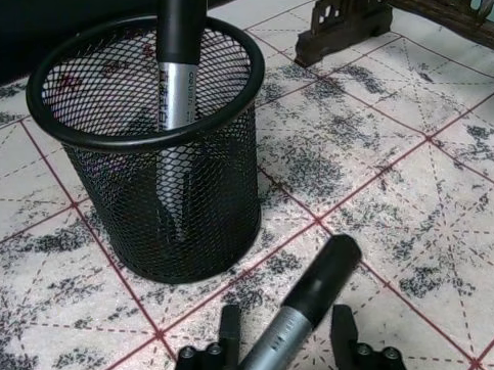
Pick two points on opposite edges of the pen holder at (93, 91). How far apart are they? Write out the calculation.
Real span ≈ 12.2 cm
Edge pixels: (140, 274), (147, 17)
Span in pixels = √((147 − 140)² + (274 − 17)²) = 257 px
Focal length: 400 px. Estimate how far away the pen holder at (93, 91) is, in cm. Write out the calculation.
Depth = focal length × real span ÷ span in pixels = 400 × 12.2 ÷ 257 = 19.0 cm
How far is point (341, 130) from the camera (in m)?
0.268
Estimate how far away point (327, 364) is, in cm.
17.3
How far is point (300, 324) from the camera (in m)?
0.168
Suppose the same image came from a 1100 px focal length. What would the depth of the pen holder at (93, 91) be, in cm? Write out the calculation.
Depth = focal length × real span ÷ span in pixels = 1100 × 12.2 ÷ 257 = 52.2 cm
